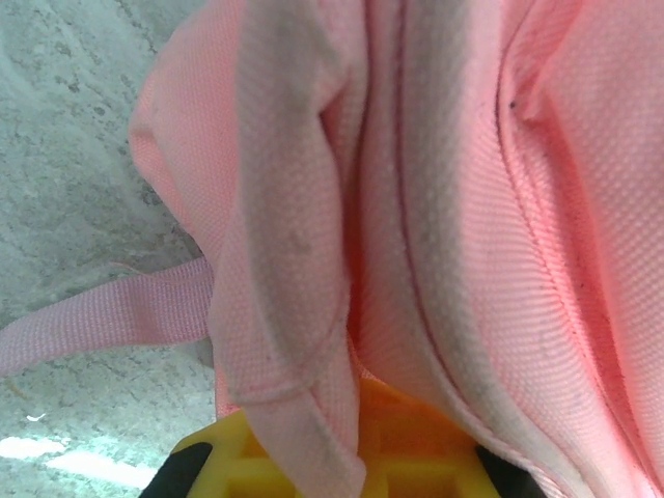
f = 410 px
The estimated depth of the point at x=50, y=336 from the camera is 11.0 centimeters.
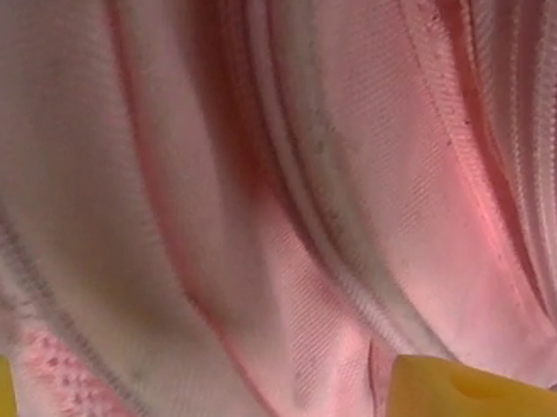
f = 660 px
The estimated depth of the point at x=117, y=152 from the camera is 9.2 centimeters.
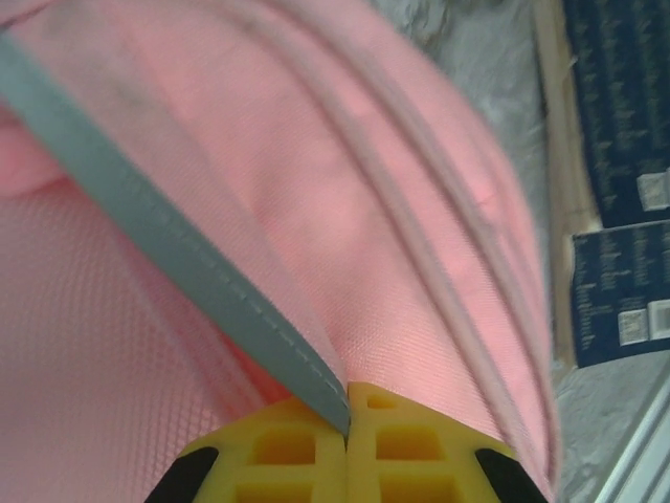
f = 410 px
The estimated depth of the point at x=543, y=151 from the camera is 29.9 centimeters.
